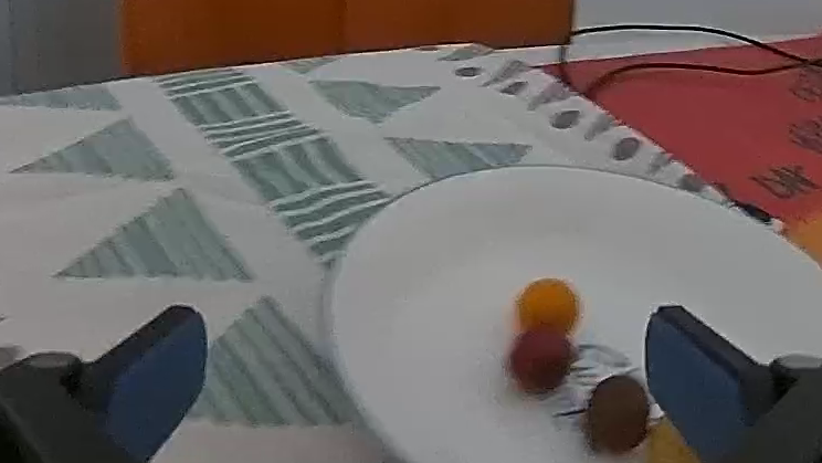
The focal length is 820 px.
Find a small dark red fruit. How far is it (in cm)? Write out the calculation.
Position in the image: (538, 360)
Edges: (524, 390), (554, 330)
Apparent size = √((554 − 524)² + (390 − 330)²) = 67 px
True size ≈ 2.3 cm
Depth = focal length × true size ÷ apparent size = 820 × 2.3 ÷ 67 = 28.1 cm
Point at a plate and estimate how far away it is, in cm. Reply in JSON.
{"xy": [422, 291], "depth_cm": 29.6}
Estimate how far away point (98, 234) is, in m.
0.327
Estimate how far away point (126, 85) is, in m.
0.456
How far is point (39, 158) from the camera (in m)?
0.373
